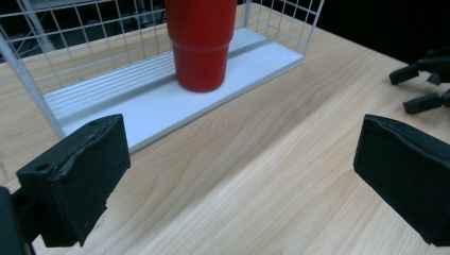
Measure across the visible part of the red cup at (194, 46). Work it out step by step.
True size ≈ 6.9 cm
Endpoints: (173, 46), (228, 46)
Size in the image = 228 - 173 = 55 px
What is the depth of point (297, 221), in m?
0.23
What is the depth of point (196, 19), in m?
0.25
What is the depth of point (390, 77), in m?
0.41
